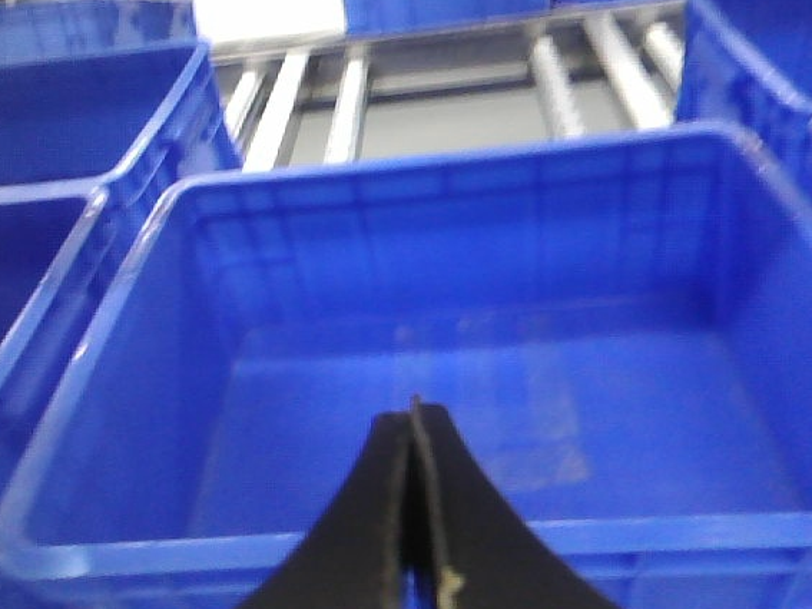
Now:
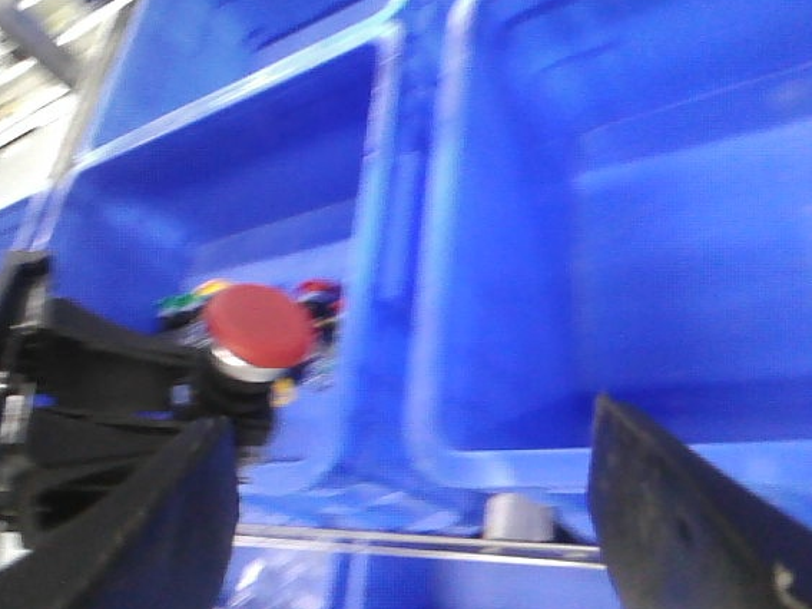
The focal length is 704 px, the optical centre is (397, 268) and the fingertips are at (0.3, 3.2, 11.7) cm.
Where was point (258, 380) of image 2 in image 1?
out of view
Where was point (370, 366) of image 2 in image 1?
out of view
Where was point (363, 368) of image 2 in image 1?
out of view
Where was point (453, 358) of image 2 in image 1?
[60, 469]
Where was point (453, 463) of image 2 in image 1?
[31, 556]
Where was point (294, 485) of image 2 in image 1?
out of view
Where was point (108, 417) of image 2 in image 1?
out of view
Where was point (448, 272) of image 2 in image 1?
[84, 391]
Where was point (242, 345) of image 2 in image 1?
out of view
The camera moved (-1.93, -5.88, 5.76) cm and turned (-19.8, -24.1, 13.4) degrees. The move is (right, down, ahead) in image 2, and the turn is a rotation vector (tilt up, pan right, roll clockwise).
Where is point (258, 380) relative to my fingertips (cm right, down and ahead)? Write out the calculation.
In image 1: out of view, so can't triangulate
Estimated depth ≈ 23.7 cm
Right of the camera = (x − centre x) × depth ÷ focal length = (258 − 397) × 23.7 ÷ 704 = -4.7 cm
Down from the camera = (y − centre y) × depth ÷ focal length = (380 − 268) × 23.7 ÷ 704 = 3.8 cm
Offset = (right, down, depth) − fingertips = (-4.7, 3.8, 23.7) − (0.3, 3.2, 11.7) = (-5.0, 0.6, 12.0) cm
Is that point where the fingertips would close? no
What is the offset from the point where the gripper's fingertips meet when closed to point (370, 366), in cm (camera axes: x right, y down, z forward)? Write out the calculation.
In image 1: out of view, so can't triangulate
Estimated depth ≈ 37.4 cm
Right of the camera = (x − centre x) × depth ÷ focal length = (370 − 397) × 37.4 ÷ 704 = -1.4 cm
Down from the camera = (y − centre y) × depth ÷ focal length = (366 − 268) × 37.4 ÷ 704 = 5.2 cm
Offset = (right, down, depth) − fingertips = (-1.4, 5.2, 37.4) − (0.3, 3.2, 11.7) = (-1.7, 2.0, 25.7) cm
Is that point where the fingertips would close? no
